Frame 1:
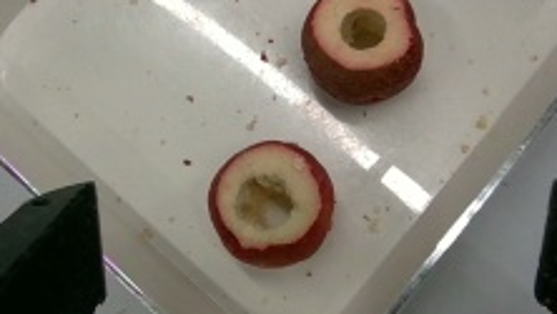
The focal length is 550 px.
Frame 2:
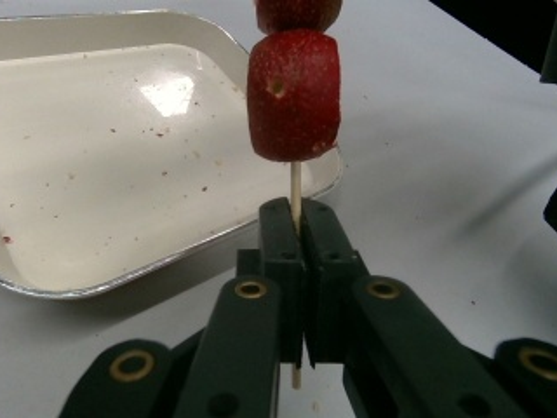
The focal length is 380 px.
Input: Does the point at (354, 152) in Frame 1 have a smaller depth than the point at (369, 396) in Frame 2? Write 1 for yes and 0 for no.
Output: 0
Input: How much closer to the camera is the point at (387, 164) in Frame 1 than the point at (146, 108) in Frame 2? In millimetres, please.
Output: 36 mm.
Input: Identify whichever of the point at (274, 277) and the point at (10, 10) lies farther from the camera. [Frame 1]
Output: The point at (10, 10).
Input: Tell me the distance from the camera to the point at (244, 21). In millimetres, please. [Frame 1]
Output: About 159 mm.
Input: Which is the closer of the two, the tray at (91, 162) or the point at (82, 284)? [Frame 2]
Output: The point at (82, 284).
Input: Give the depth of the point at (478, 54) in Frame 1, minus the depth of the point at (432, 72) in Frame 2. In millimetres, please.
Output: -174 mm.
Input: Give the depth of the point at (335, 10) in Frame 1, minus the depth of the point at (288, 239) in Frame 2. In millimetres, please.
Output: 51 mm.
